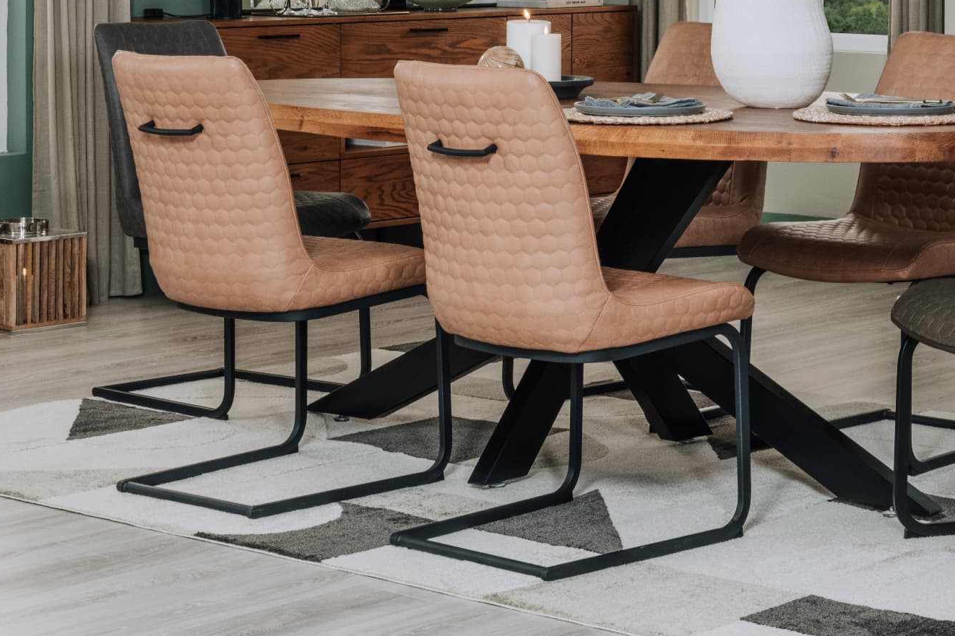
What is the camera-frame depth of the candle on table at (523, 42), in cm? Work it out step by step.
Edge pixels: (547, 20), (523, 66)
Physical size across the line of sight ≈ 10.7 cm
Apparent size = √((547 - 523)² + (66 - 20)²) = 52 px
Focal length ≈ 1940 px
Distance from the camera = focal length · physical size / apparent size = 1940 · 10.7 / 52 = 399.2 cm
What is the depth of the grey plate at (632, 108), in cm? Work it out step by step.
Edge pixels: (574, 109), (705, 106)
Physical size across the line of sight ≈ 23.8 cm
Apparent size = √((705 - 574)² + (109 - 106)²) = 131 px
Distance from the camera = focal length · physical size / apparent size = 1940 · 23.8 / 131 = 352.5 cm
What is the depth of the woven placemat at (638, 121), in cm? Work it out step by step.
Edge pixels: (565, 115), (733, 115)
Physical size across the line of sight ≈ 30.2 cm
Apparent size = 733 - 565 = 168 px
Distance from the camera = focal length · physical size / apparent size = 1940 · 30.2 / 168 = 348.7 cm
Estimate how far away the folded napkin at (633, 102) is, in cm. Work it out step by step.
Edge pixels: (575, 104), (704, 104)
Physical size across the line of sight ≈ 23.8 cm
Apparent size = 704 - 575 = 129 px
Distance from the camera = focal length · physical size / apparent size = 1940 · 23.8 / 129 = 357.9 cm
